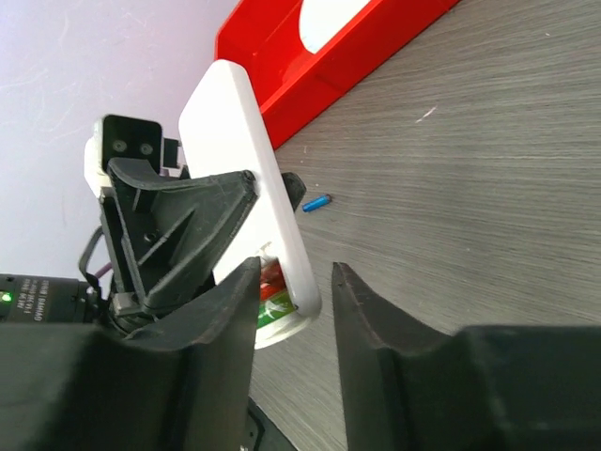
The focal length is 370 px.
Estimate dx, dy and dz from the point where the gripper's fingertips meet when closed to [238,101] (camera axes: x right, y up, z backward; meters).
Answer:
(-0.026, 0.072, -0.013)

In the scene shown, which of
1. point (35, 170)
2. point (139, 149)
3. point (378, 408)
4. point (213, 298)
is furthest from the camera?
point (35, 170)

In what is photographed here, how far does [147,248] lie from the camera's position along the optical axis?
19.0 centimetres

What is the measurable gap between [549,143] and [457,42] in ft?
0.484

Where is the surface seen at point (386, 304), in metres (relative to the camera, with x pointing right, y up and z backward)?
(0.022, -0.021, -0.098)

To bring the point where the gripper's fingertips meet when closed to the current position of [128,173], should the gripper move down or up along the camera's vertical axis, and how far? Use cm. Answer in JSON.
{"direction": "up", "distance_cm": 4.7}

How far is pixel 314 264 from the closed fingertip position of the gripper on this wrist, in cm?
28.9

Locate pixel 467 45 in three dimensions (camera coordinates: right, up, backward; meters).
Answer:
(0.157, 0.170, -0.346)

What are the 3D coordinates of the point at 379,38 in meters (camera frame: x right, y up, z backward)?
(0.082, 0.198, -0.386)

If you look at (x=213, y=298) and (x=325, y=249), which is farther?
(x=325, y=249)

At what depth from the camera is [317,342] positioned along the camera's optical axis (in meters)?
0.402

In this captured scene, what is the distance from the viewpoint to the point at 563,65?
276mm

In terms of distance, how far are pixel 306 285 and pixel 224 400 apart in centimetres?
5.7

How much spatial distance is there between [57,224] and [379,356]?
678mm

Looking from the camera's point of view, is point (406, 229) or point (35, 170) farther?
point (35, 170)

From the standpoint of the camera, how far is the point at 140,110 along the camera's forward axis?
2.095 feet

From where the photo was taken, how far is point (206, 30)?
67.8 cm

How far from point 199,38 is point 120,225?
0.584m

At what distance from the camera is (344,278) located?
0.394ft

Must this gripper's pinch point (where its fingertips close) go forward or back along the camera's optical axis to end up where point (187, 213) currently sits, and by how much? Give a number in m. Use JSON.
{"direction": "forward", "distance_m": 0.021}

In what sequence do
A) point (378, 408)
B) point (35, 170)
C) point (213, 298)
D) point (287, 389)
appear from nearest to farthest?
point (378, 408), point (213, 298), point (287, 389), point (35, 170)

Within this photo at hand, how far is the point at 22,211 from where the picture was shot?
22.33 inches

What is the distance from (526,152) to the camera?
0.282 m

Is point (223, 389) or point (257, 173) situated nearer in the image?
point (223, 389)

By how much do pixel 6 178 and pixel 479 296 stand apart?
65.4 cm

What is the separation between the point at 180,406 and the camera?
0.060m

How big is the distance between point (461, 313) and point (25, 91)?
2.146 feet
